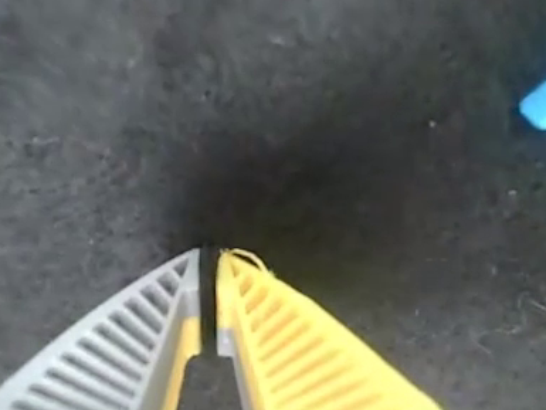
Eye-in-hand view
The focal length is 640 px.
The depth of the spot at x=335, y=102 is 10 centimetres.
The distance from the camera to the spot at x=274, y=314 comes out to 11 centimetres.
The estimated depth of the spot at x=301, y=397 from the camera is 9 centimetres.
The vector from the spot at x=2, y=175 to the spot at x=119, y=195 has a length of 2 centimetres.
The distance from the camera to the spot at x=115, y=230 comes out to 11 centimetres.
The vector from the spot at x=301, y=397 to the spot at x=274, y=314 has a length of 2 centimetres.
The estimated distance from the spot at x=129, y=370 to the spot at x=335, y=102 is 5 centimetres.
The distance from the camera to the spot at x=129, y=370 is 9 centimetres.
